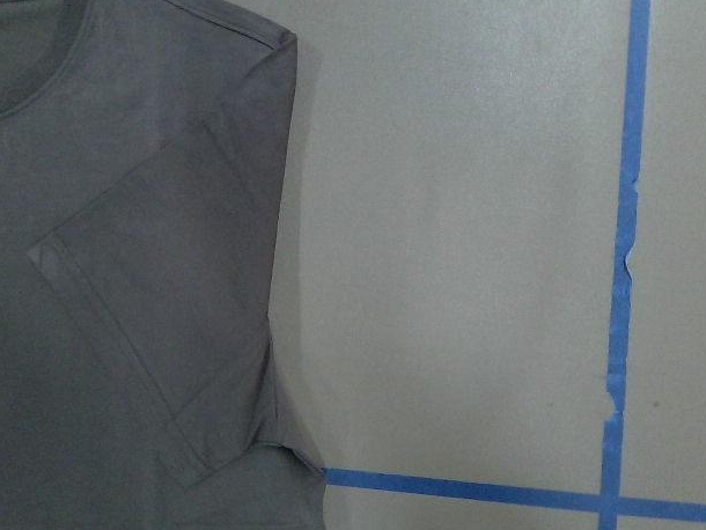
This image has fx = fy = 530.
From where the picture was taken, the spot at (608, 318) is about 29.0 centimeters away.
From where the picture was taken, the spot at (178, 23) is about 31.9 centimeters away.
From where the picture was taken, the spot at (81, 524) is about 32.1 centimeters away.
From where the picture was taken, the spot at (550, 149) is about 29.4 centimeters away.
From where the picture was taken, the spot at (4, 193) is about 33.5 centimeters away.
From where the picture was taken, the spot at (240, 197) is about 31.3 centimeters away.
